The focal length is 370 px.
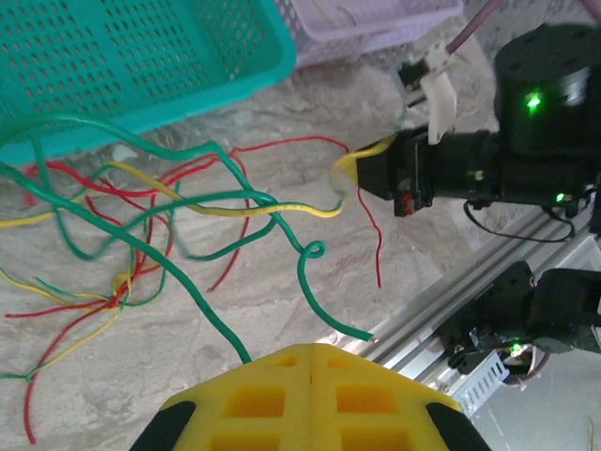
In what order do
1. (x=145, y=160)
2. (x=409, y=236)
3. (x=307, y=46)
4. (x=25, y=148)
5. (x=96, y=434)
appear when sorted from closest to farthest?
1. (x=25, y=148)
2. (x=96, y=434)
3. (x=145, y=160)
4. (x=307, y=46)
5. (x=409, y=236)

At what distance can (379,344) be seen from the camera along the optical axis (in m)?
0.437

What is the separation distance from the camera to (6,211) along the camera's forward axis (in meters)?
0.312

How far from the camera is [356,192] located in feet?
1.510

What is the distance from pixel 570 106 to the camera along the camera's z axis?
211mm

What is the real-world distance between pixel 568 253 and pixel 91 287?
690mm

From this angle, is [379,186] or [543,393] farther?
[543,393]

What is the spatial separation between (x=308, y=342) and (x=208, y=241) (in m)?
0.153

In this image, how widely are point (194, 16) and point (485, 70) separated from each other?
0.466 m

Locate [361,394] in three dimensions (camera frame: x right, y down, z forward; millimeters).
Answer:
(11, 33, 72)

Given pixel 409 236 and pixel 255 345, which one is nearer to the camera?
pixel 255 345

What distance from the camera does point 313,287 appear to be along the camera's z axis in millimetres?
414

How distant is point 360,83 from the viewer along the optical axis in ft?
1.620

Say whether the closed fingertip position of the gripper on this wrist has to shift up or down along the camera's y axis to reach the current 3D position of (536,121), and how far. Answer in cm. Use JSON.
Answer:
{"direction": "up", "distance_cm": 9.9}

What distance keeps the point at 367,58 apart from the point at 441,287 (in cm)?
32.7

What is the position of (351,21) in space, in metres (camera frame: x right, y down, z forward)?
(0.064, -0.282, 0.503)

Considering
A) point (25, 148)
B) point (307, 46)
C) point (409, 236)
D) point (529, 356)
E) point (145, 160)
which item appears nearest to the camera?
point (25, 148)

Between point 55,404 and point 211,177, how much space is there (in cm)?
24.4

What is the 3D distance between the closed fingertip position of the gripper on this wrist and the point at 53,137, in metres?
0.246

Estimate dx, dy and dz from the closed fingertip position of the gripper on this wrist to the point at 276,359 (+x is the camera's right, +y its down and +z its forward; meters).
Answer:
(-0.008, -0.006, -0.012)

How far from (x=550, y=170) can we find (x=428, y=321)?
27.3cm

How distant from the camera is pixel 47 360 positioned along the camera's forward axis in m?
0.306

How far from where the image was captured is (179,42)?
399 millimetres

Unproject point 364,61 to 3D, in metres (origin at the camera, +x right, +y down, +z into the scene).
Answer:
(0.082, -0.226, 0.504)

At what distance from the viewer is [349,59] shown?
0.493 m

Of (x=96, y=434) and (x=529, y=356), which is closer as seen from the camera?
(x=96, y=434)

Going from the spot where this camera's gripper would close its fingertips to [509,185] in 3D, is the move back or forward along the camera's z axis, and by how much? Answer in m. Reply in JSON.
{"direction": "forward", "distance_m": 0.181}
